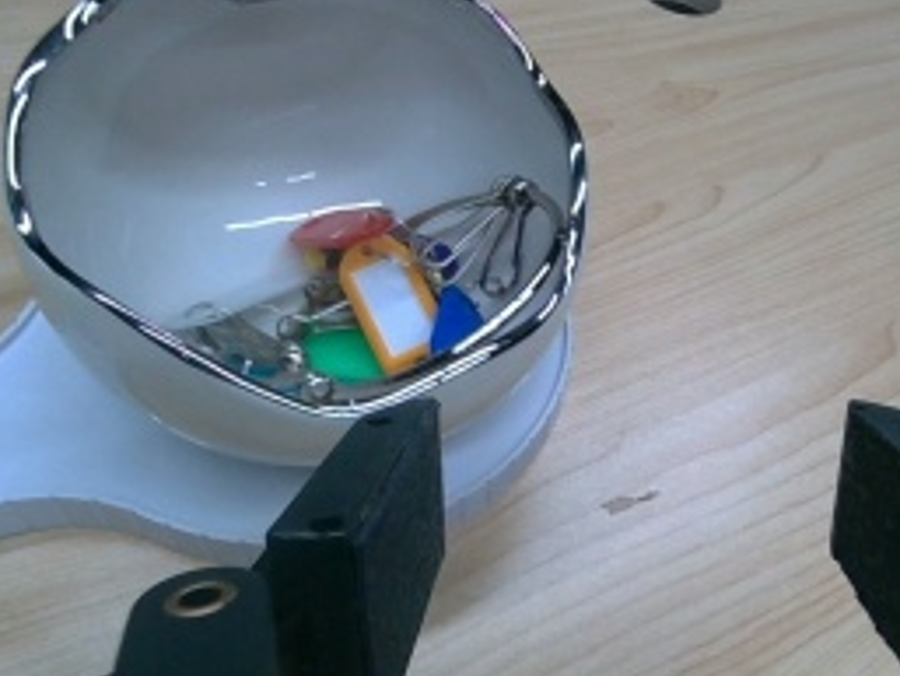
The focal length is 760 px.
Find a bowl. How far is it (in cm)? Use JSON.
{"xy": [295, 159], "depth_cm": 23.3}
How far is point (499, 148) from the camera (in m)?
0.221
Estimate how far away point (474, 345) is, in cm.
17.4
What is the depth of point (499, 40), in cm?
20.6
